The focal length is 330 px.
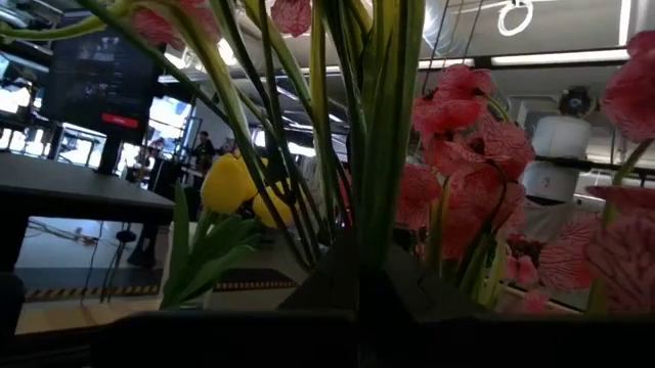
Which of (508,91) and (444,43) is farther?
(508,91)

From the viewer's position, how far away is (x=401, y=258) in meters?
0.082

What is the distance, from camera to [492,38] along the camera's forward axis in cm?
303.2

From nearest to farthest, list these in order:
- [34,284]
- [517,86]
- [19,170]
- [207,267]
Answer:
[207,267], [19,170], [34,284], [517,86]

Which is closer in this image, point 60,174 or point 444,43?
point 60,174

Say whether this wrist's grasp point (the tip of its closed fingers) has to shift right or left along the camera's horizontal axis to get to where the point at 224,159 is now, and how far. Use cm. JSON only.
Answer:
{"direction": "left", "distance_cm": 9.1}

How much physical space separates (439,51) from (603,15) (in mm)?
1214

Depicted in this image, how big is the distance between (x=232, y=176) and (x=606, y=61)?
8.339 ft

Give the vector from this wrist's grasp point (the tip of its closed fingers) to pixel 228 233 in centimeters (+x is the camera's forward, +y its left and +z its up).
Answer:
(16.6, 9.4, -2.1)

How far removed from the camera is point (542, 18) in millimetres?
2815

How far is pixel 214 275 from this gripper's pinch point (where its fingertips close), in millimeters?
194

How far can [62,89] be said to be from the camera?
3.315 feet

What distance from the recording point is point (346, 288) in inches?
2.60

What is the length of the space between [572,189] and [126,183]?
394.1 centimetres

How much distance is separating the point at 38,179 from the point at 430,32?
2856 mm

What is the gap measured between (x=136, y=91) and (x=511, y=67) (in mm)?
2349

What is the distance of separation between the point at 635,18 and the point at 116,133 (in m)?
3.006

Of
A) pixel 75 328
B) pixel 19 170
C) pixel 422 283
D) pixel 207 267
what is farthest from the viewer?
pixel 19 170

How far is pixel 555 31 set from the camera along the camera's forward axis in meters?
2.782

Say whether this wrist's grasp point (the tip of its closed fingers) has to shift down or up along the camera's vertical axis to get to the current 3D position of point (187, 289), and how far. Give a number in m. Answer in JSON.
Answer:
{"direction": "down", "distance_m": 0.067}

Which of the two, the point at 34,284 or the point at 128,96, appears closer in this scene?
the point at 128,96

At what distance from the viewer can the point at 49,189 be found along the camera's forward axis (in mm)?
711

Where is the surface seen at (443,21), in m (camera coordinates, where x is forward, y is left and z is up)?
(2.850, -0.980, 1.414)

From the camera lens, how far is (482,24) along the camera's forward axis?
3050 millimetres

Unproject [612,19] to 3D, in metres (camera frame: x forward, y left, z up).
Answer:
(2.516, -2.154, 1.266)

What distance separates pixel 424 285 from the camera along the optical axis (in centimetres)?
6.8

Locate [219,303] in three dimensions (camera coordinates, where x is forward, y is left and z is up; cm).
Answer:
(265.2, 88.4, -94.1)
